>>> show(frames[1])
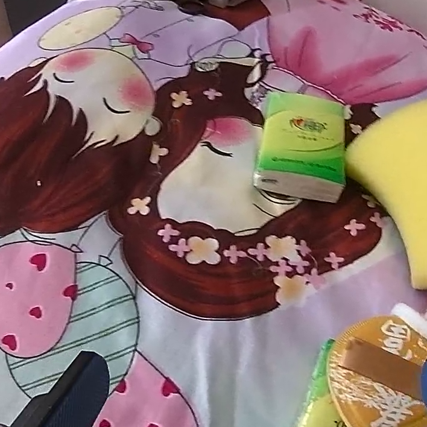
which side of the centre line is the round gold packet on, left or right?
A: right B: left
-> A
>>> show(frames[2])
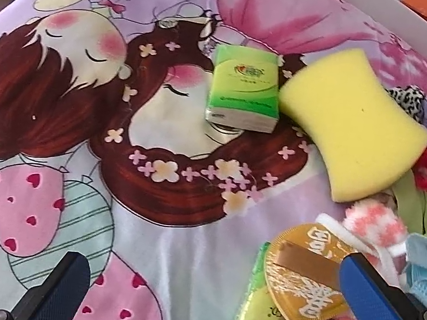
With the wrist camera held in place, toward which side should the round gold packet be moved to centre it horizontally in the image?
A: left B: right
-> A
